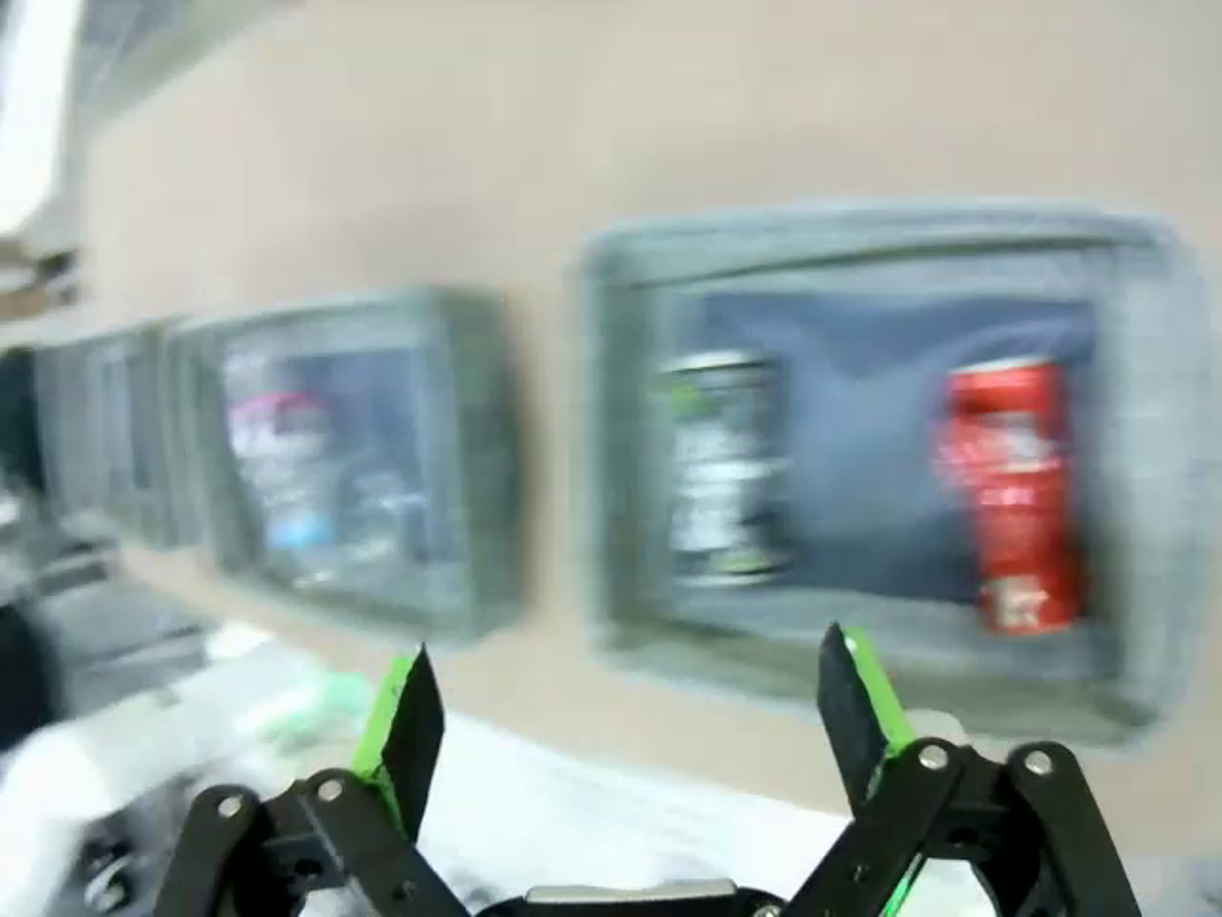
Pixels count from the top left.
**Can I get the width of the crushed dark can near <728, 467>? Measure in cm. Return JSON.**
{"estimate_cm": 6.2}

**How long is the crushed dark can near <728, 467> in reality? Measure in cm. Return JSON.**
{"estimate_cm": 12.7}

**From where this photo was taken, how far away is the crushed red can near <1003, 449>? Measure in cm. Return JSON.**
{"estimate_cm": 29.1}

